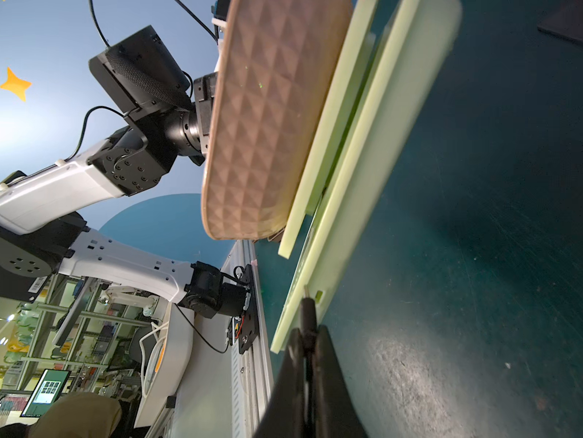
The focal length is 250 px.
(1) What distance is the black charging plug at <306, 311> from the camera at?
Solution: 9.5 centimetres
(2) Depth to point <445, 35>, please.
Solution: 7.0 centimetres
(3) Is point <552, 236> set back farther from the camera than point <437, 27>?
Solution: yes
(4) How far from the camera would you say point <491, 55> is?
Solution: 25.7 centimetres
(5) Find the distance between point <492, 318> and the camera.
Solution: 18.7 centimetres
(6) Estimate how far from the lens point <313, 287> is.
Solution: 11.8 centimetres
